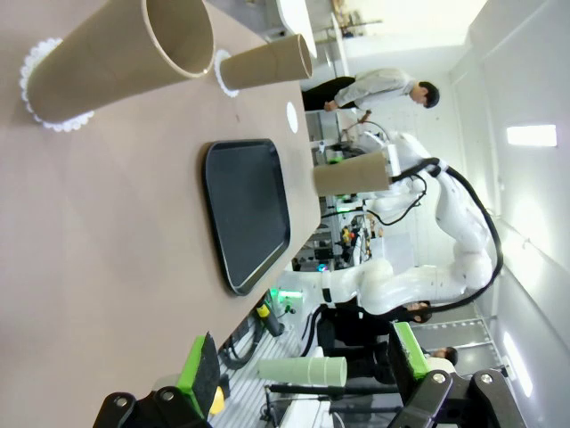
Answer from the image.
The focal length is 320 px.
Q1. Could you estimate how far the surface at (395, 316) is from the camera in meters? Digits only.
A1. 2.7

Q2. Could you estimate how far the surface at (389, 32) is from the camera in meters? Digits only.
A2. 3.5

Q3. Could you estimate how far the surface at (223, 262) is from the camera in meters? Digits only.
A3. 0.5

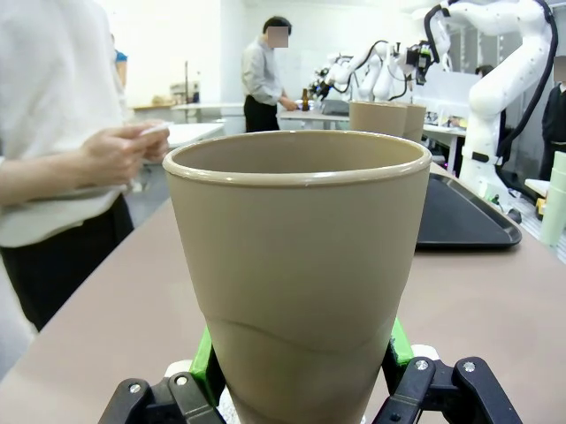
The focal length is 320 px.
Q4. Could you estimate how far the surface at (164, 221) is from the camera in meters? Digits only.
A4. 0.4

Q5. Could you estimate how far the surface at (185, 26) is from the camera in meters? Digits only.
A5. 3.5

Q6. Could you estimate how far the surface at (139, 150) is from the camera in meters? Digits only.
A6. 0.4

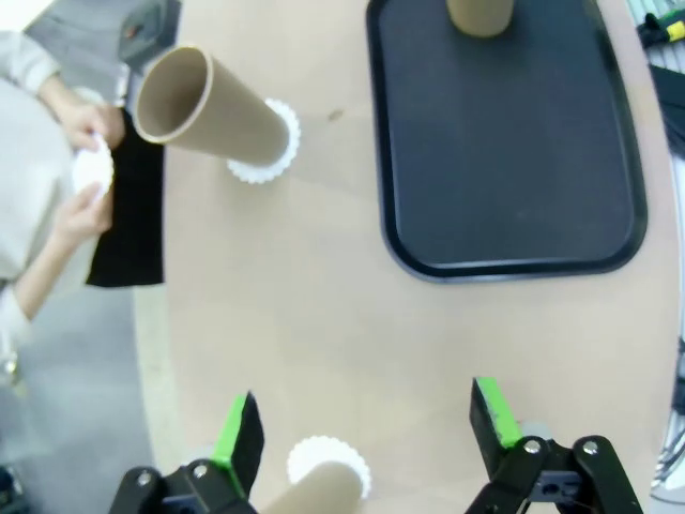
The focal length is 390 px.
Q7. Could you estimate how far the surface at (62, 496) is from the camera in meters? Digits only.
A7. 1.3

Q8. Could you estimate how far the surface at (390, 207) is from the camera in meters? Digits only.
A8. 0.4

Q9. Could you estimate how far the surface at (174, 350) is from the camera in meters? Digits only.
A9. 0.5

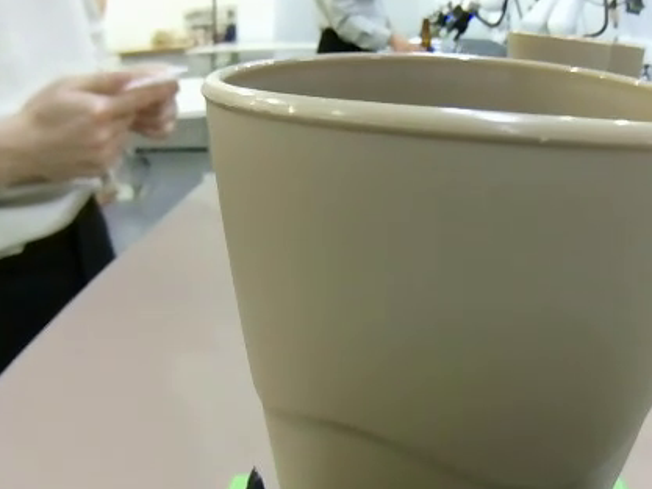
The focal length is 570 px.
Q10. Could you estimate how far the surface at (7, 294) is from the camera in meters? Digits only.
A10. 0.5

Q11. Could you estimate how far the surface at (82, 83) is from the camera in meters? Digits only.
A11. 0.4

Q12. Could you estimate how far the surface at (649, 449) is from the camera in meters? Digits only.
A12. 0.2

